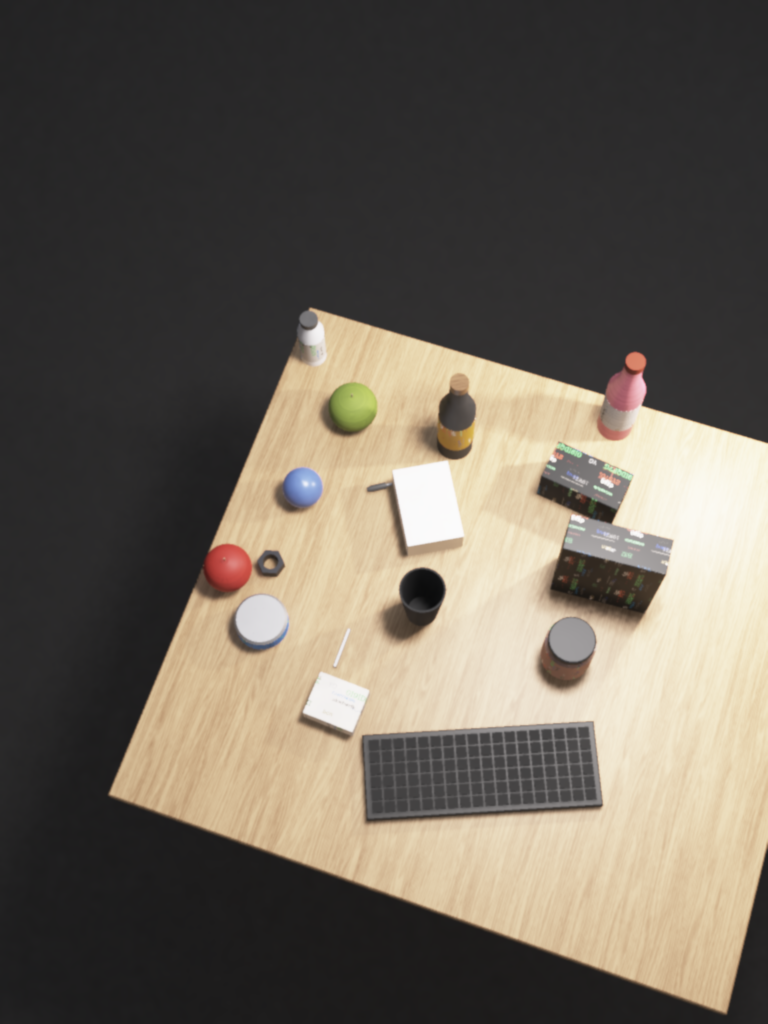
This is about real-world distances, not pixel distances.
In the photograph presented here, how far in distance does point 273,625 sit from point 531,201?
5.499 feet

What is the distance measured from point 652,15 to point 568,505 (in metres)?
1.941

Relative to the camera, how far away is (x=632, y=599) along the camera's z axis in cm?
214.6

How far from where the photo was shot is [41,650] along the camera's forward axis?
302.9cm

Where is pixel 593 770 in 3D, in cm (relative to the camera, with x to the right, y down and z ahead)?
(31.8, 39.3, 208.8)

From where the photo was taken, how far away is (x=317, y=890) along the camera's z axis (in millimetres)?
2835

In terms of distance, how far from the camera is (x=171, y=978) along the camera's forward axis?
2777 mm

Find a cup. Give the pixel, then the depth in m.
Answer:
(422,595), 2.201 m

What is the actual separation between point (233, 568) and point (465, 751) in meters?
0.459

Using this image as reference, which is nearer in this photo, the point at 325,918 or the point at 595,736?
the point at 595,736

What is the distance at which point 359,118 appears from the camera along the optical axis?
3.526 m

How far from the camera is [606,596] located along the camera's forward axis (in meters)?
2.167

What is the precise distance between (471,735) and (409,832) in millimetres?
174

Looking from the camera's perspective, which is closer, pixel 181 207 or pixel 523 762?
pixel 523 762

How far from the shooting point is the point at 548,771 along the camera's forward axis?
2088 mm

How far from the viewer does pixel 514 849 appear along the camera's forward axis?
2064 millimetres

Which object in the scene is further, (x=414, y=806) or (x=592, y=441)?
(x=592, y=441)

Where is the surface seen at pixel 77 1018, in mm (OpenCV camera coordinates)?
(-614, 1014, 2752)
